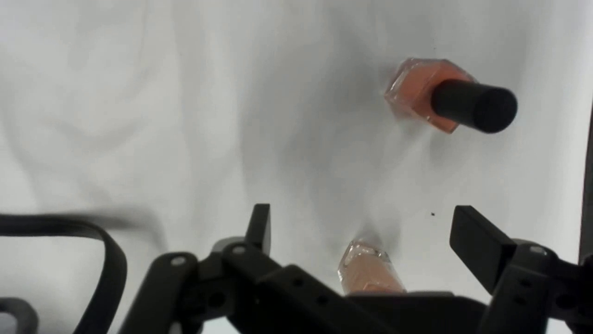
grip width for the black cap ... 1.7 cm
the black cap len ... 3.7 cm
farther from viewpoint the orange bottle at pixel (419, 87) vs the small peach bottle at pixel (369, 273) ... The small peach bottle
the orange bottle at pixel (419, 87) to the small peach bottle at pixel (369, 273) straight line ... 11.0 cm
